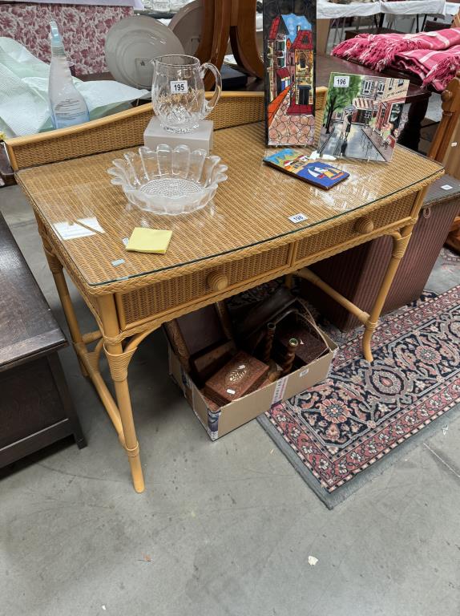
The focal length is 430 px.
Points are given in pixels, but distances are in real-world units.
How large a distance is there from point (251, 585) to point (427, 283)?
1605 mm

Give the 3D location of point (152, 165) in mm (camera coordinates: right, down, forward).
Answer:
(-200, -368, 1119)

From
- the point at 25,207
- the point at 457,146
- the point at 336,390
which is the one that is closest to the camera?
the point at 336,390

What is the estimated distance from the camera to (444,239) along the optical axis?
182 cm

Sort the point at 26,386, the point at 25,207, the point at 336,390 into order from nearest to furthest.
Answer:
the point at 26,386 < the point at 336,390 < the point at 25,207

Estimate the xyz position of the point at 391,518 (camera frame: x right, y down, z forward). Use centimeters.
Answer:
(47, 62, 126)

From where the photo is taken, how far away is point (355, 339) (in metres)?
1.82

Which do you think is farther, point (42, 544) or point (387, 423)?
point (387, 423)

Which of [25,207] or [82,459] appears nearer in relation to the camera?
[82,459]

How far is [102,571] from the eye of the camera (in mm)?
1118

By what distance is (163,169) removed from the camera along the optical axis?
113 centimetres

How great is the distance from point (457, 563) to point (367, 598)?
0.29m

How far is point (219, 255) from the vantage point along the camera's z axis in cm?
87

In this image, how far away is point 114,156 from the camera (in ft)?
3.80

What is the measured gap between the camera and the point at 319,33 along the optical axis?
4.01m

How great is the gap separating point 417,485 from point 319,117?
122 cm

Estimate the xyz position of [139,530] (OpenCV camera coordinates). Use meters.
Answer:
(-0.25, 0.62, 1.20)

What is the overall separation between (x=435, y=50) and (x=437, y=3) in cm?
285

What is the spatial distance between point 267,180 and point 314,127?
329 mm

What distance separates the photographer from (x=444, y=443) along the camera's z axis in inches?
57.7

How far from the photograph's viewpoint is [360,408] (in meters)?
1.55

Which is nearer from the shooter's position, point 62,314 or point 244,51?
point 244,51

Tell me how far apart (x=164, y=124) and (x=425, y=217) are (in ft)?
3.43
